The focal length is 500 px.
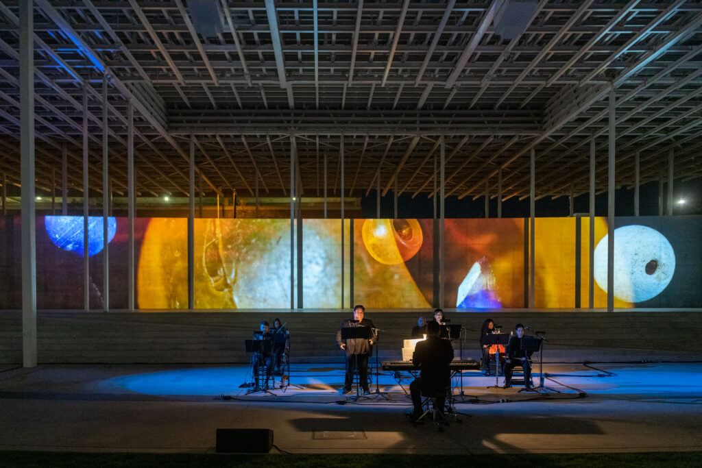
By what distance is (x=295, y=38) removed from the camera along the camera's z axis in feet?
41.6

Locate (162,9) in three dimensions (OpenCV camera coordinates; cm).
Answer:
(-400, -476, 1066)

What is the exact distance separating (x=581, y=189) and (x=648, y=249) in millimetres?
11947

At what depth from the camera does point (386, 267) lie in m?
18.9

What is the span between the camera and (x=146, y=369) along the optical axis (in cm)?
1237

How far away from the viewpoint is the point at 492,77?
14.1 meters

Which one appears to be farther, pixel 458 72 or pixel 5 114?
pixel 5 114

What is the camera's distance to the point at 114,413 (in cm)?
794

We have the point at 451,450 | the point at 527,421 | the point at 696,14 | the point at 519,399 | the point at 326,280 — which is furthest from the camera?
the point at 326,280

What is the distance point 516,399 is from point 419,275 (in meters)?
10.00

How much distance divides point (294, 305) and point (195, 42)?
31.7ft

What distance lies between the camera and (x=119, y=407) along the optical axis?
838cm

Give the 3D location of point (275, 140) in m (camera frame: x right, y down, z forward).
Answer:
(-2.72, -3.41, 18.28)

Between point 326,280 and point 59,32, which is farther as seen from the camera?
point 326,280

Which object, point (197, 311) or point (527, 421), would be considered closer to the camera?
point (527, 421)

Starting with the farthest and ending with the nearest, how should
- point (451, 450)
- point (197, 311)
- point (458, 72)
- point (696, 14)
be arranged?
point (197, 311), point (458, 72), point (696, 14), point (451, 450)

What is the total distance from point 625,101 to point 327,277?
37.4 feet

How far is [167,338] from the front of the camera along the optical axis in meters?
13.8

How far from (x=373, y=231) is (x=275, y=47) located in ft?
28.1

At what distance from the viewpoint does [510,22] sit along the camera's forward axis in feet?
34.5

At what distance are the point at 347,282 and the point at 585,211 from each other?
21486 mm

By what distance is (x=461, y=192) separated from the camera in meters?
31.7

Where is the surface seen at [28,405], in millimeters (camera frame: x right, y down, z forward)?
(-5409, 2874, 8445)
